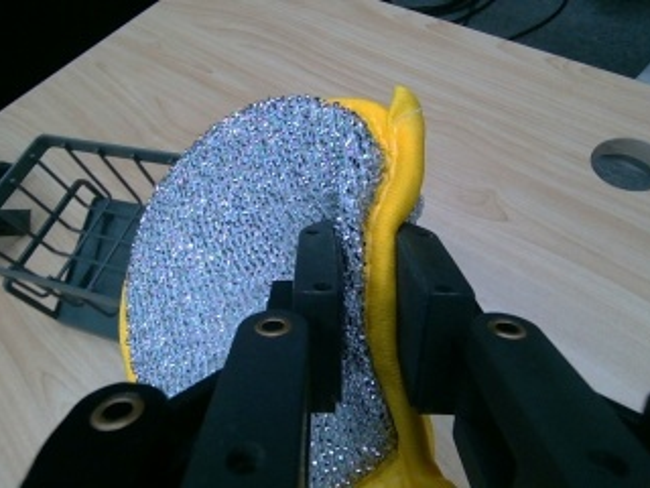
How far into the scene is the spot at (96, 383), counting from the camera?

11.6 in, roughly.

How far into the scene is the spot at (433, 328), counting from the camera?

2.9 in, roughly.

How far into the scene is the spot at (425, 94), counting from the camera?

15.2 in, roughly.

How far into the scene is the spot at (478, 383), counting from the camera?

2.6 in, roughly.

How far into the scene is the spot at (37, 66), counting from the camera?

26.2 in, roughly.

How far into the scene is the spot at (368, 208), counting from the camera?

3.8 in, roughly.

